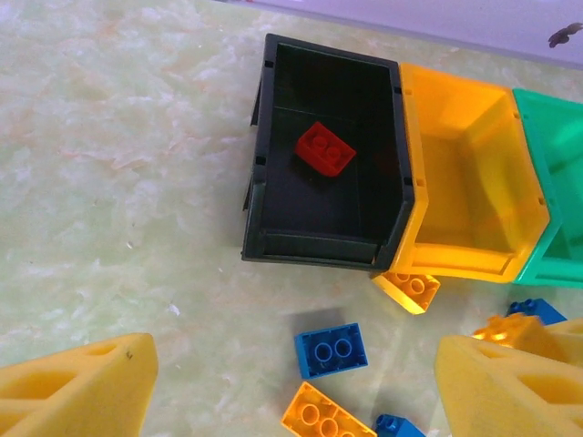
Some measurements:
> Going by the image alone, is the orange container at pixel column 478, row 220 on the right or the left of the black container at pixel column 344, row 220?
right
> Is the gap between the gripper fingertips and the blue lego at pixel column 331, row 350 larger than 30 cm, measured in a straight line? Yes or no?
no
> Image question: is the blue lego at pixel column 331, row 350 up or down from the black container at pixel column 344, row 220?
down
